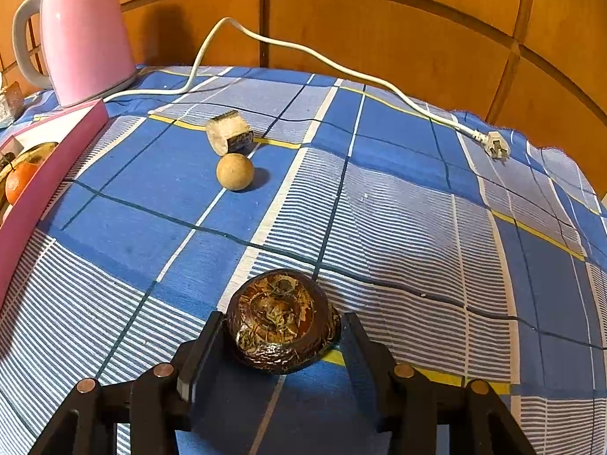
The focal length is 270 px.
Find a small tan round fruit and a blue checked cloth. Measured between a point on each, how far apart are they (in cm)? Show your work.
Small tan round fruit: pixel (235, 171), depth: about 16.8 cm
Blue checked cloth: pixel (498, 273), depth: about 14.6 cm
Gap in the image plane: about 19.4 cm
Depth gap = 16.8 - 14.6 = 2.2 cm
Distance = sqrt(gap in the image plane^2 + depth gap^2) = sqrt(19.4^2 + 2.2^2) = 19.5 cm
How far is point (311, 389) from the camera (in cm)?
10.4
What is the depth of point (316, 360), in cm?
10.6
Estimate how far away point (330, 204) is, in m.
0.18
